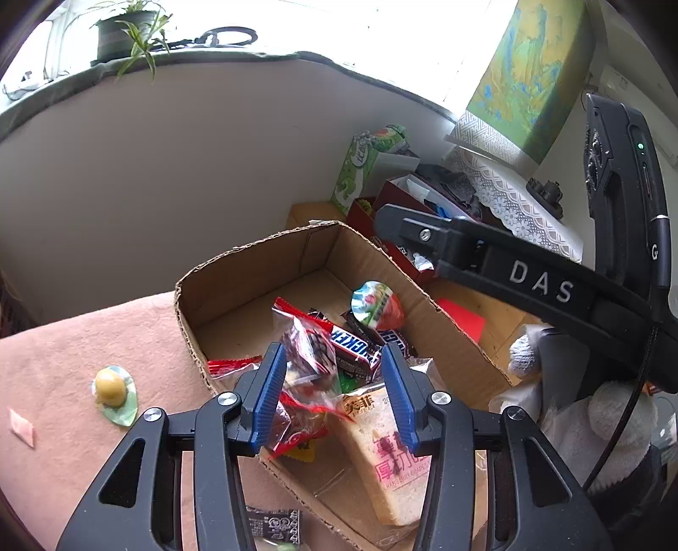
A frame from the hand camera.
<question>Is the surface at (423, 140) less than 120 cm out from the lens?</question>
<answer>yes</answer>
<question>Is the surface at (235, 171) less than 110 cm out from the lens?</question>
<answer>yes</answer>
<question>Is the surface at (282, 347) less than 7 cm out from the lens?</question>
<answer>no</answer>
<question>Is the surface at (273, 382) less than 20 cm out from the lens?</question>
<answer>yes</answer>
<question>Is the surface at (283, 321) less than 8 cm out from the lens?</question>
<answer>no</answer>
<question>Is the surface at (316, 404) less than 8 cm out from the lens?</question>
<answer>no</answer>
